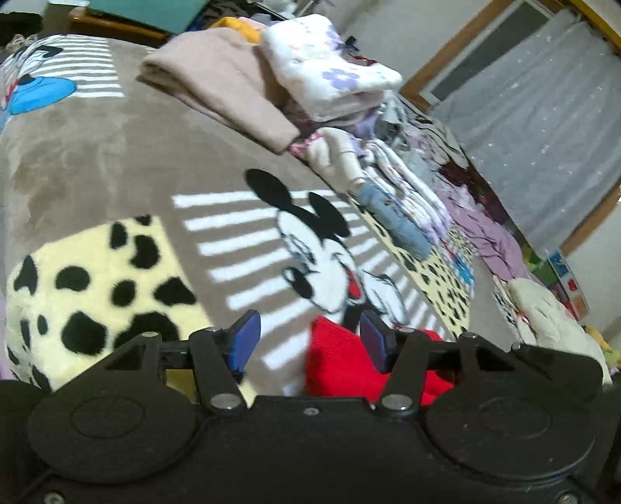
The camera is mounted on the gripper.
Find a cartoon-mouse blanket and give the pixel.

column 97, row 154

Find the distance between the point at column 436, row 263 and the point at column 153, row 128.

Estimated: 0.543m.

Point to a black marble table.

No black marble table in view, so I can't say.

depth of the grey curtain at pixel column 543, row 128

1.172m.

At which pixel can you see any garment, and how far away, in meters?

column 333, row 360, 0.190m

Say the depth of the point at column 66, row 281.

I'd say 0.116m.

